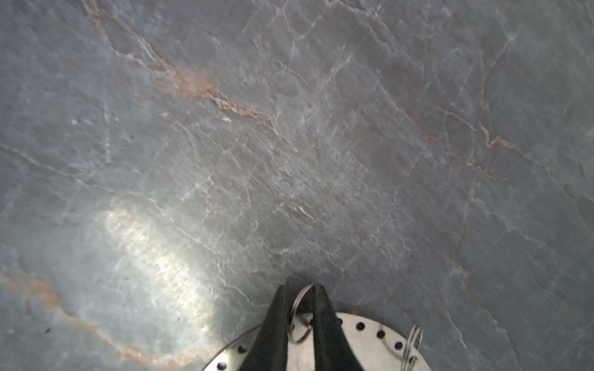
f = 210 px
1. Which way and how far, horizontally and vertically, to line the fingers up with the disc at (363, 347)? Answer in a sentence.
To face the disc at (363, 347) head-on, the hand should translate 1.2in to the right and 1.0in down.
